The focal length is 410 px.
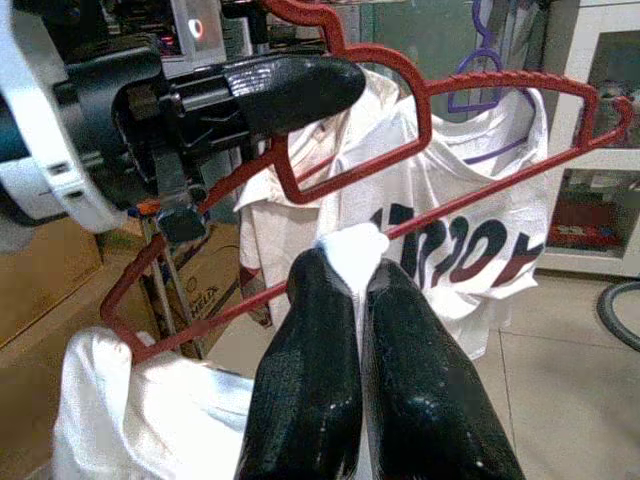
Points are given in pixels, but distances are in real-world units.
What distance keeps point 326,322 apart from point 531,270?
1.937 ft

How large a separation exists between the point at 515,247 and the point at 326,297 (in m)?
0.544

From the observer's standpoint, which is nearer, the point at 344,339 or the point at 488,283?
the point at 344,339

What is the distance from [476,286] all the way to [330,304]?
0.545m

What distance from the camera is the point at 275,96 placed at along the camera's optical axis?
5.85 inches

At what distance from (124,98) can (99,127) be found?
1.3cm

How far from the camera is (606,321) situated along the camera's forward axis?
109.4 cm

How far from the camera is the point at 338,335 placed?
0.066 m

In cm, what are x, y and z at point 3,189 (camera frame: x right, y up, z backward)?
(-10.2, 1.5, -13.0)

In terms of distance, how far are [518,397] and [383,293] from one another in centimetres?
104.5

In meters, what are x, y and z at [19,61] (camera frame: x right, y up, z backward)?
(-0.086, 0.050, -0.116)

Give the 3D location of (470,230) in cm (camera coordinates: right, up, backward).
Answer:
(19.9, 0.8, -53.6)

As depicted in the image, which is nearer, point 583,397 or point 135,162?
point 135,162

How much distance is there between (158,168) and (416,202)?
14.72 inches

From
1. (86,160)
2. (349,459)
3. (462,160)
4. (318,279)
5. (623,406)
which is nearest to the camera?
(349,459)

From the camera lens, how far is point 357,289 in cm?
8.2

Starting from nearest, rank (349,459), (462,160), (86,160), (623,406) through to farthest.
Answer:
(349,459) < (86,160) < (462,160) < (623,406)

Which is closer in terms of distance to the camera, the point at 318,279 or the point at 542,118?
the point at 318,279

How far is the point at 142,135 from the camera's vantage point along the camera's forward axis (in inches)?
5.44

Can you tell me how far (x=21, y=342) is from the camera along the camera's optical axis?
78.0 cm

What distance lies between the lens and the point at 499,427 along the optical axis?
6.2 cm

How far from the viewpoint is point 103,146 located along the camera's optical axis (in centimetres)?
13.0

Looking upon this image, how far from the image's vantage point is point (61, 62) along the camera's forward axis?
5.26 inches
